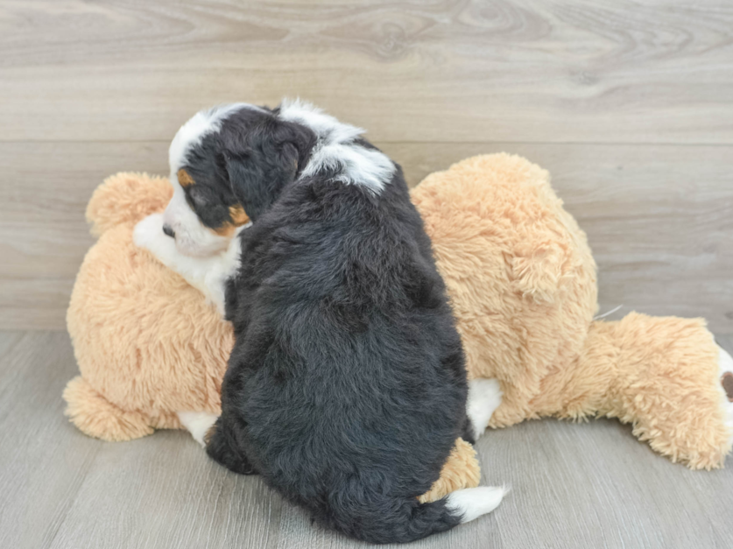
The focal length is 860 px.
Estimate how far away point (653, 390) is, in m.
0.64
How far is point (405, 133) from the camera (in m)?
0.72
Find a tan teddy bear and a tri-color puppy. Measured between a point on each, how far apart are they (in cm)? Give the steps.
Tan teddy bear: at (489, 301), depth ≈ 62.5 cm
Tri-color puppy: at (322, 319), depth ≈ 52.1 cm
Difference across the image ≈ 11.6 cm
Depth difference = 62.5 - 52.1 = 10.4 cm
Total distance = sqrt(difference across the image^2 + depth difference^2) = sqrt(11.6^2 + 10.4^2) = 15.6 cm
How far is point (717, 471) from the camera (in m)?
0.62
